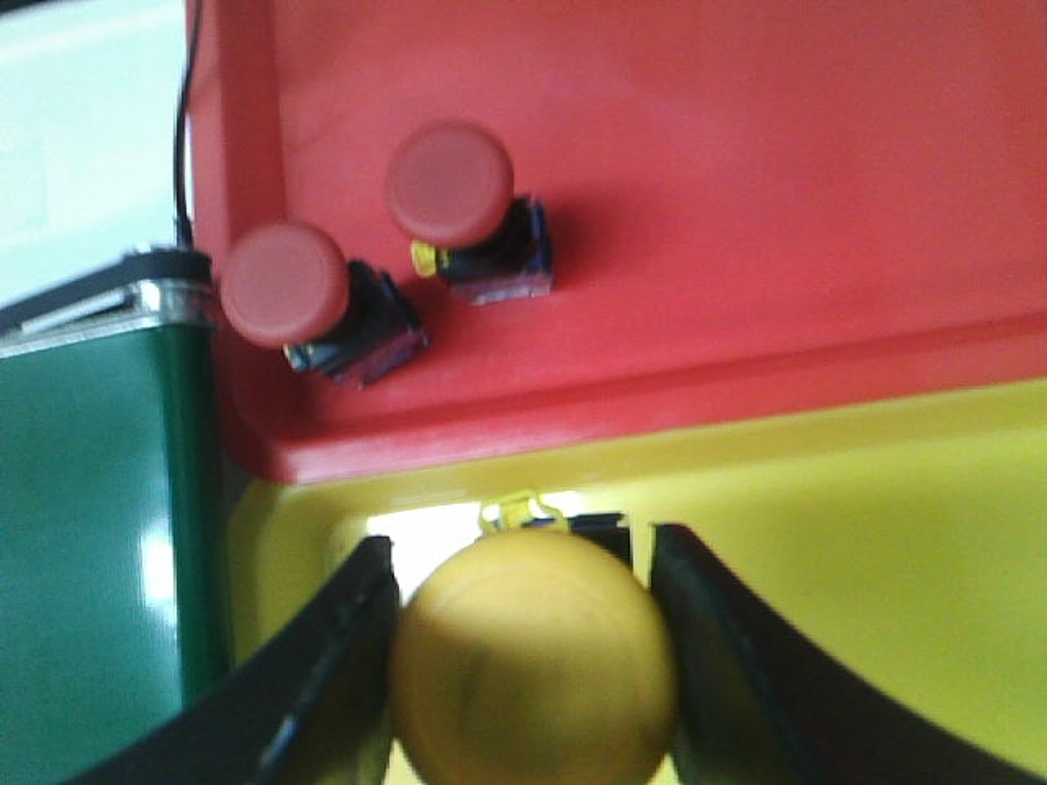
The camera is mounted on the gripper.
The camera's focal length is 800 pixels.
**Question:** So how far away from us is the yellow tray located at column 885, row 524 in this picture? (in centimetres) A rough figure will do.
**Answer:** 26 cm

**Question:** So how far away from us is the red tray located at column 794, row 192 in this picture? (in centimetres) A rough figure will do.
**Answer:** 29 cm

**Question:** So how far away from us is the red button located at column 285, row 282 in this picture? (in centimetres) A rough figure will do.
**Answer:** 23 cm

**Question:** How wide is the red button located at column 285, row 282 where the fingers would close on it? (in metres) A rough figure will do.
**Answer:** 0.04 m

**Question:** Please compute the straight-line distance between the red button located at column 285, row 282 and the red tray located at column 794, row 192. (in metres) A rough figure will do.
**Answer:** 0.18 m

